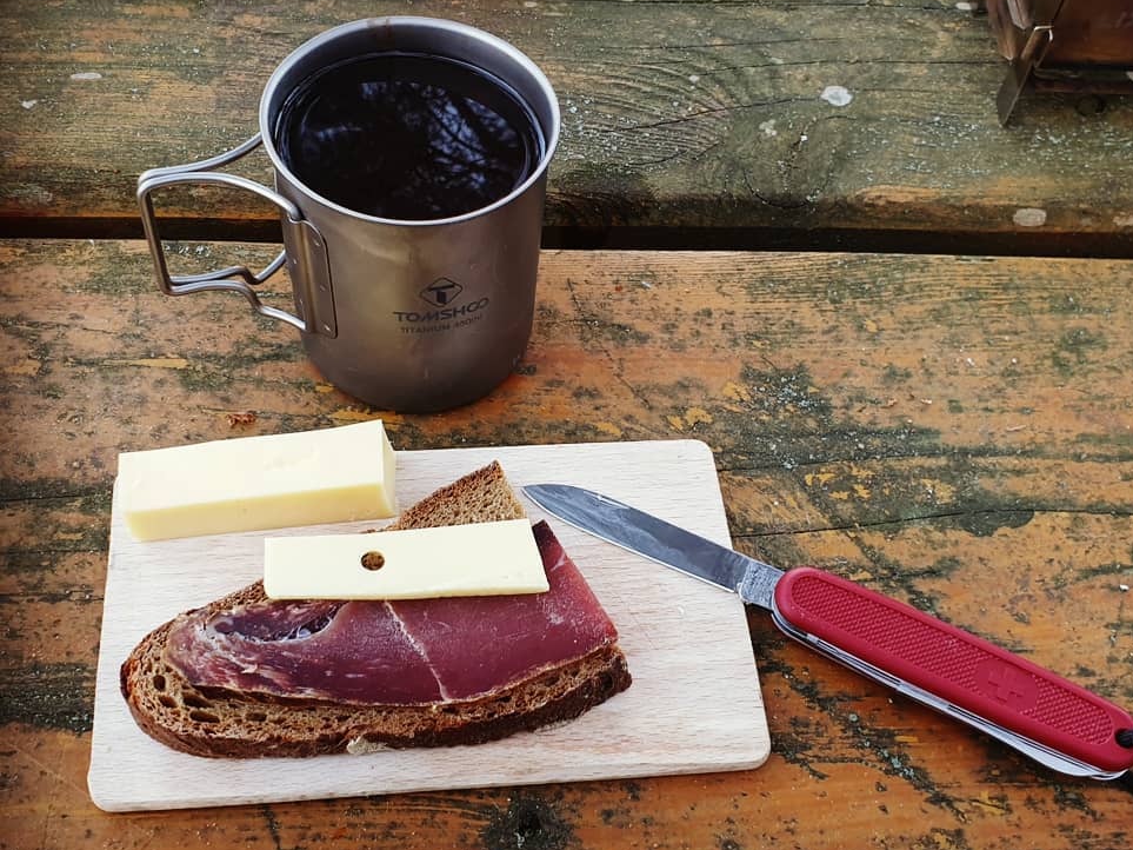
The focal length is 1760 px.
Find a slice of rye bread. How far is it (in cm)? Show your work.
Location: (352, 721)
Edge pixels: (139, 721), (615, 644)
Span in pixels = sqrt((615 - 139)^2 + (721 - 644)^2) = 482 px
True span ≈ 12.6 cm
Distance from the camera = focal length * true span / span in pixels = 1760 * 12.6 / 482 = 46.0 cm
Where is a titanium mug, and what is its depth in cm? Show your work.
Location: (393, 267)
Edge pixels: (320, 35), (446, 405)
Span in pixels = sqrt((446 - 320)^2 + (405 - 35)^2) = 391 px
True span ≈ 10.7 cm
Distance from the camera = focal length * true span / span in pixels = 1760 * 10.7 / 391 = 48.2 cm
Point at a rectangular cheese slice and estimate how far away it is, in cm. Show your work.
Location: (407, 564)
Edge pixels: (265, 569), (541, 559)
Span in pixels = sqrt((541 - 265)^2 + (569 - 559)^2) = 276 px
True span ≈ 7.3 cm
Distance from the camera = focal length * true span / span in pixels = 1760 * 7.3 / 276 = 46.6 cm
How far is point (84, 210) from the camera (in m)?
0.564
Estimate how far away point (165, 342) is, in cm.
53.5
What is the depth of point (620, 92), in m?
0.603
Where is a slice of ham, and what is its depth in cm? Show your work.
Location: (395, 643)
Edge pixels: (171, 658), (608, 624)
Span in pixels = sqrt((608 - 171)^2 + (658 - 624)^2) = 438 px
True span ≈ 11.5 cm
Distance from the camera = focal length * true span / span in pixels = 1760 * 11.5 / 438 = 46.2 cm
